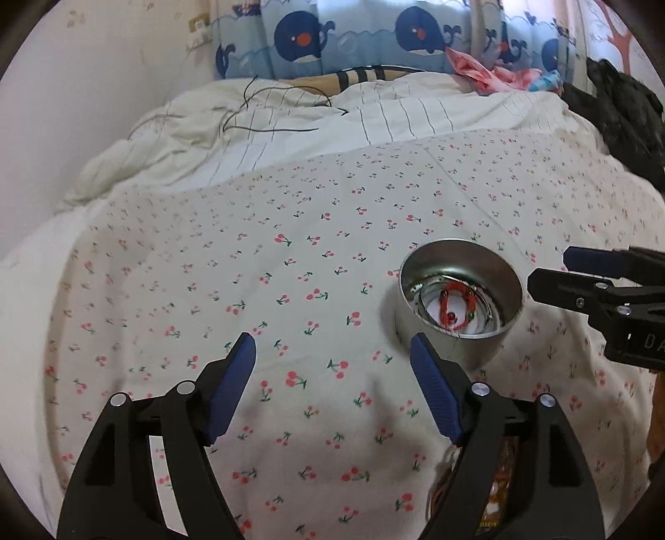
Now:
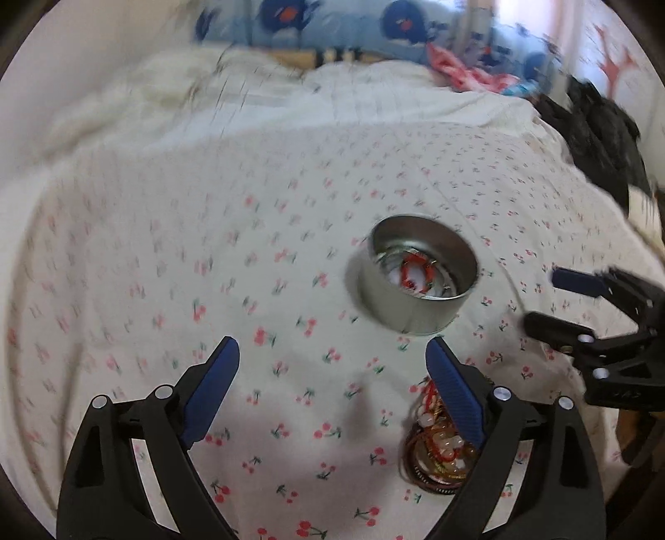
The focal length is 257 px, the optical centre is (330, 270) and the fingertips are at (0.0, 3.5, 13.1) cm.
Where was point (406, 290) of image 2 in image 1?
[444, 324]
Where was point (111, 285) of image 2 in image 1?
[147, 326]
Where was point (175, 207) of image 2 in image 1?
[208, 247]
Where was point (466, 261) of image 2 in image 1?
[509, 285]
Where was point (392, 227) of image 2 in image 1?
[429, 254]
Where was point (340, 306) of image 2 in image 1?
[374, 346]
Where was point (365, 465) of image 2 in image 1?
[390, 511]
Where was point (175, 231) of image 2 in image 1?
[208, 272]
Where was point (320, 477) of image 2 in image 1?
[341, 520]
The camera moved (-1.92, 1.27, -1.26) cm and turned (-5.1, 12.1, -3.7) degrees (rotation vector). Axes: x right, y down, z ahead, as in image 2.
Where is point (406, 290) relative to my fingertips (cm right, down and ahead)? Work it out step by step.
Match in image 1: (444, 324)
Lens distortion: too large to triangulate
Depth ≈ 17.1 cm
Right of the camera ≈ 5.2 cm
Down from the camera ≈ 1.4 cm
Offset = (right, down, depth) - fingertips = (5.2, 1.4, 17.1) - (0.0, 3.5, 13.1) = (5.2, -2.1, 4.0) cm
Between the fingers? no
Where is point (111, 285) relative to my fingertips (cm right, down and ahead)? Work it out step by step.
Match in image 1: (147, 326)
Lens distortion: too large to triangulate
Depth ≈ 20.6 cm
Right of the camera ≈ -24.2 cm
Down from the camera ≈ 1.6 cm
Offset = (right, down, depth) - fingertips = (-24.2, 1.6, 20.6) - (0.0, 3.5, 13.1) = (-24.2, -1.9, 7.5) cm
Between the fingers? no
